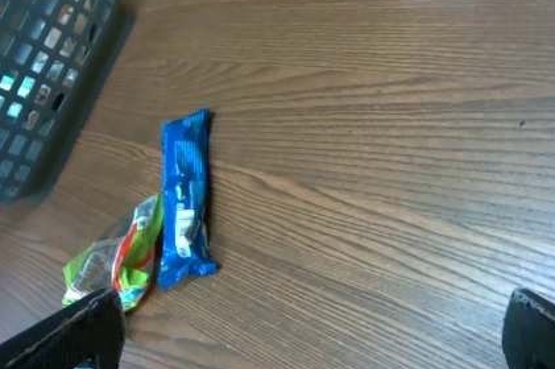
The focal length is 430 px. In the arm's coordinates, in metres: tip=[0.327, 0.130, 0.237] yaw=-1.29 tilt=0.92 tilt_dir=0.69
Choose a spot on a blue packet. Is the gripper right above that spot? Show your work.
Blue packet: pixel (185, 261)
Spot straight below the gripper: (473, 324)
Gap right in the picture: about -0.250 m
Gap up in the picture: about 0.056 m
Picture right, in the arm's axes = (cos(yaw), sin(yaw)) = (cos(-1.29), sin(-1.29)) = (0.277, -0.961)
Picture up, in the arm's axes = (-sin(yaw), cos(yaw)) = (0.961, 0.277)
Move = gap right * picture right + gap up * picture up = -0.250 * (0.277, -0.961) + 0.056 * (0.961, 0.277) = (-0.015, 0.256) m
Target = tip + move = (0.327, 0.130) + (-0.015, 0.256) = (0.312, 0.386) m
Length of the move = sqrt((-0.015)^2 + 0.256^2) = 0.256 m
Lined up (within 0.02 m)? 0.256 >= 0.02, so no
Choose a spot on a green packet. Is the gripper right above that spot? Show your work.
Green packet: pixel (114, 262)
Spot straight below the gripper: (473, 324)
Gap right in the picture: about -0.318 m
Gap up in the picture: about 0.054 m
Picture right, in the arm's axes = (cos(yaw), sin(yaw)) = (cos(-1.29), sin(-1.29)) = (0.277, -0.961)
Picture up, in the arm's axes = (-sin(yaw), cos(yaw)) = (0.961, 0.277)
Move = gap right * picture right + gap up * picture up = -0.318 * (0.277, -0.961) + 0.054 * (0.961, 0.277) = (-0.036, 0.321) m
Target = tip + move = (0.327, 0.130) + (-0.036, 0.321) = (0.291, 0.451) m
Length of the move = sqrt((-0.036)^2 + 0.321^2) = 0.323 m
Lined up (within 0.02 m)? 0.323 >= 0.02, so no
